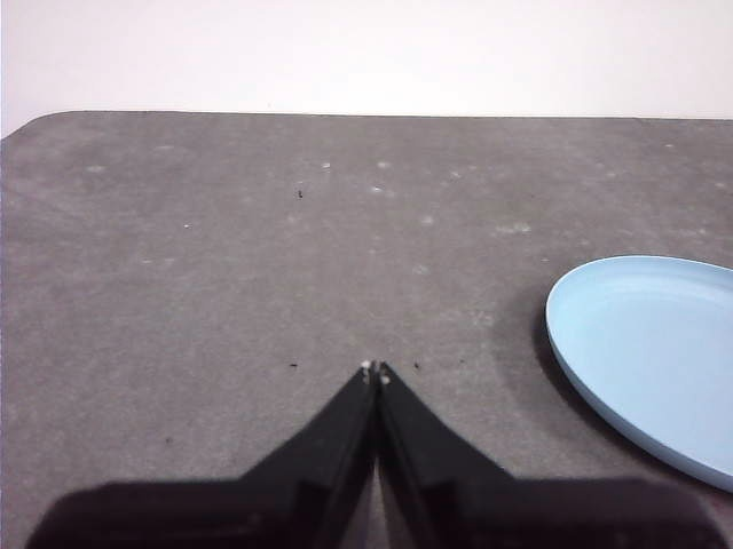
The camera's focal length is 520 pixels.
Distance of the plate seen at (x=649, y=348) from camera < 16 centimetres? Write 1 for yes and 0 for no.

0

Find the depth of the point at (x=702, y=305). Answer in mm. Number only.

367

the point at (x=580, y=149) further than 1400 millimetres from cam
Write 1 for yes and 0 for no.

0

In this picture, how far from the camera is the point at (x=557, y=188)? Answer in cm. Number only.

55.7

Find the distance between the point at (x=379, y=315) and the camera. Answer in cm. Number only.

35.3

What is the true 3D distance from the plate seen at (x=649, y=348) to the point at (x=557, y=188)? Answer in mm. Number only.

268

